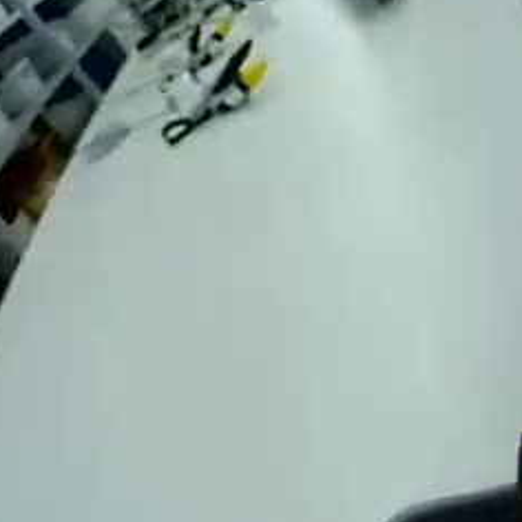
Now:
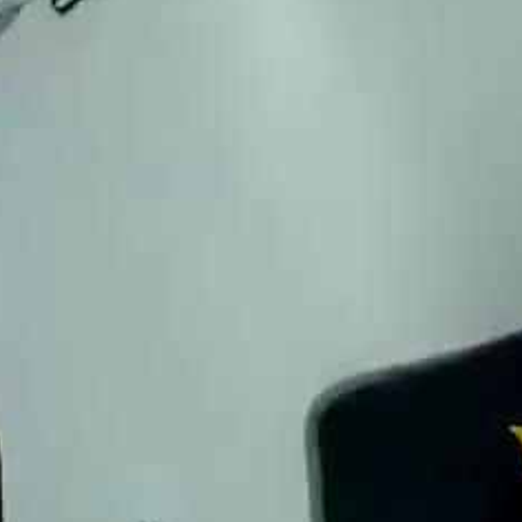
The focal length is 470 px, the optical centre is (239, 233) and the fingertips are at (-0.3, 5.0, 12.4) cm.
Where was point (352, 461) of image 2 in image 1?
out of view
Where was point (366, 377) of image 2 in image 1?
[433, 506]
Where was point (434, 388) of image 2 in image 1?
[491, 518]
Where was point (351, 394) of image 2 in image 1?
[421, 518]
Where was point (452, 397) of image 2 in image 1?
out of view
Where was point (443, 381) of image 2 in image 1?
[499, 512]
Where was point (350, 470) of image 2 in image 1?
out of view
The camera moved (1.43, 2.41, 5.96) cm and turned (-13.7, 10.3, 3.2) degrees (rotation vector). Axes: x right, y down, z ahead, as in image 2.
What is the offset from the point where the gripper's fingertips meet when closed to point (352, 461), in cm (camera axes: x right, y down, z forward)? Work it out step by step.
Same point in image 1: out of view, so can't triangulate
Depth: about 21.8 cm
Right of the camera: about 5.8 cm
Down from the camera: about 11.8 cm
Offset = (right, down, depth) - fingertips = (5.8, 11.8, 21.8) - (-0.3, 5.0, 12.4) = (6.1, 6.8, 9.4) cm
Is that point where the fingertips would close? no
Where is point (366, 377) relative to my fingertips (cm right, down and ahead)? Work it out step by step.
Same point in image 1: (433, 506)
Lens distortion: too large to triangulate
Depth: about 23.7 cm
Right of the camera: about 6.8 cm
Down from the camera: about 7.7 cm
Offset = (right, down, depth) - fingertips = (6.8, 7.7, 23.7) - (-0.3, 5.0, 12.4) = (7.1, 2.7, 11.3) cm
Is that point where the fingertips would close? no
